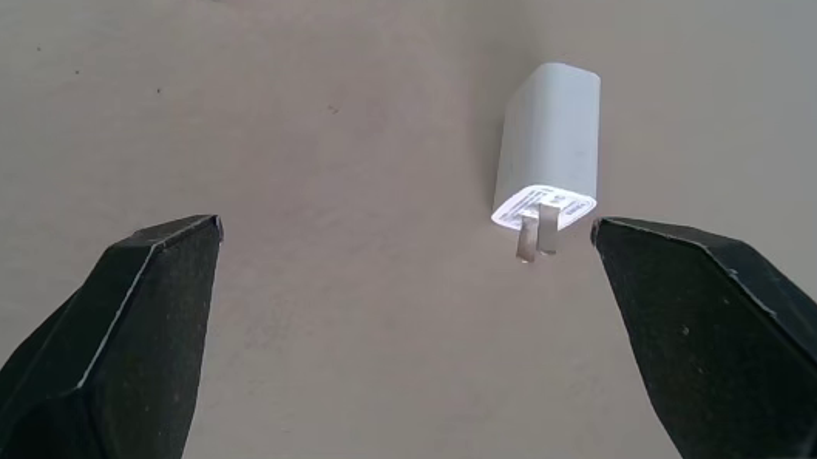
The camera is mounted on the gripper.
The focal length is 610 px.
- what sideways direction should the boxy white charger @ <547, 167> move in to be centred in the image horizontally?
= left
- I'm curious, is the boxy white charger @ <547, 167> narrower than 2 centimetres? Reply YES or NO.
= NO.
